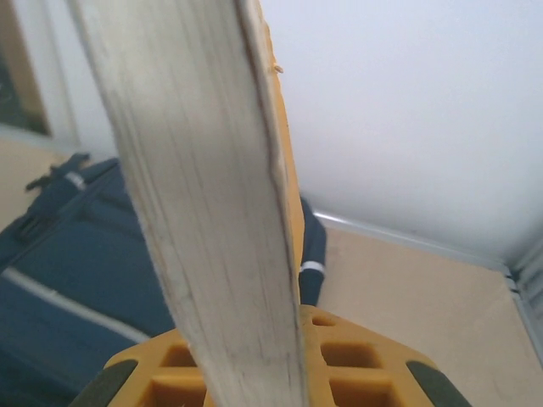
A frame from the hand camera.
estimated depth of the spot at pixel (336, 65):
0.47 m
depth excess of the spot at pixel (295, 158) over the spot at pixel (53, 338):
0.28 m
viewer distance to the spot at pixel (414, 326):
0.45 m
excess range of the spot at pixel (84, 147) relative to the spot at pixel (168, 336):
0.61 m
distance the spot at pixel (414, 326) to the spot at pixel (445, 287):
0.10 m
